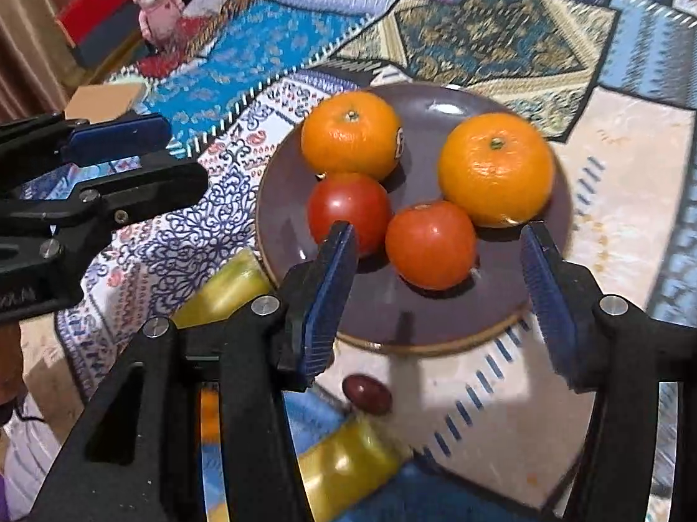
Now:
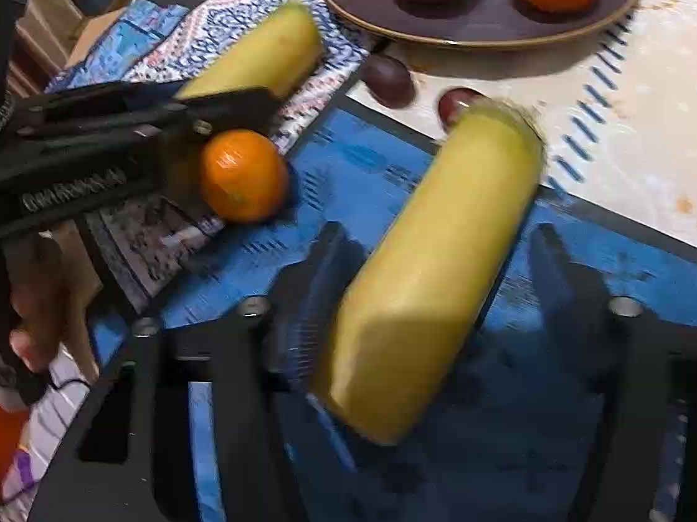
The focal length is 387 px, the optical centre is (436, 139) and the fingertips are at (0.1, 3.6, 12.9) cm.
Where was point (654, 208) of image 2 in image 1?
[505, 479]
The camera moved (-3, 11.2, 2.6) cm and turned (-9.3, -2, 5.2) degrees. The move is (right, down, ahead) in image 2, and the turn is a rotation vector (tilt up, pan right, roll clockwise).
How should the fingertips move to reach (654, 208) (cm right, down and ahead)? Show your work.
Match in image 1: (505, 479)
Lens distortion: too large to triangulate
Estimated depth ~ 12.6 cm
Right of the camera ~ 8.1 cm
Down from the camera ~ 2.6 cm
From the fingertips = (right, down, depth) - fingertips = (8.1, 2.6, 12.6) - (0.1, 3.6, 12.9) = (8.0, -1.0, -0.3) cm
Between the fingers? no
